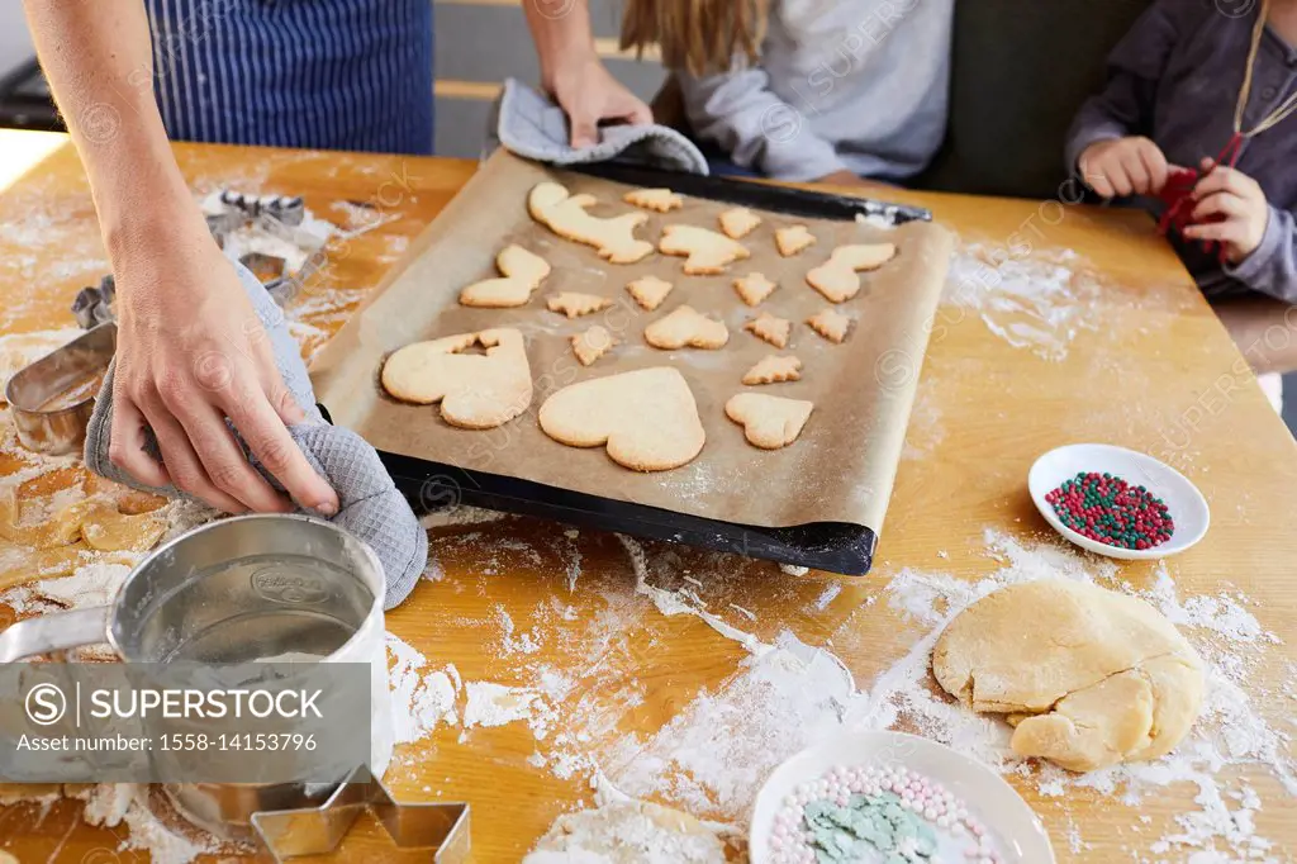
range to the baking tray at (x=641, y=517) - 81.4 centimeters
the white ceramic dish at (x=1131, y=474) depth estimate - 90.4 centimeters
the point at (x=61, y=444)-the point at (x=346, y=560) closer to camera - the point at (x=346, y=560)
the point at (x=701, y=295) depth value - 104.3 centimeters
